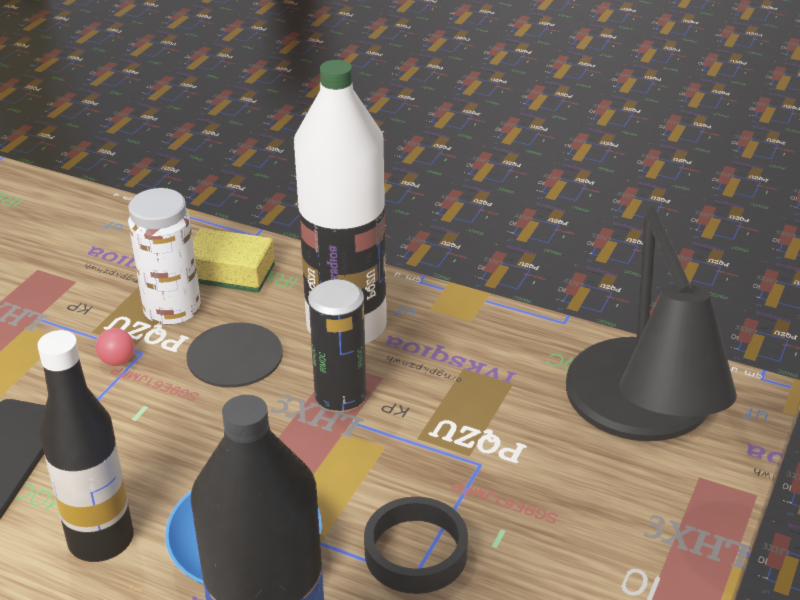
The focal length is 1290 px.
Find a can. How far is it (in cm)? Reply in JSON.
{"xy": [338, 345], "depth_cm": 124.5}
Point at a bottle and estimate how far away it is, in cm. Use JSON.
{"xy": [82, 456], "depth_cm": 107.4}
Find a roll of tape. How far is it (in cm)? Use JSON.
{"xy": [415, 575], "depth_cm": 110.9}
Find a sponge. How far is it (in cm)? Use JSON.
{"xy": [233, 259], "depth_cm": 144.6}
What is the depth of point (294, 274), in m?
1.486
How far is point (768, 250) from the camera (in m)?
2.918
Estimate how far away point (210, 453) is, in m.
1.260
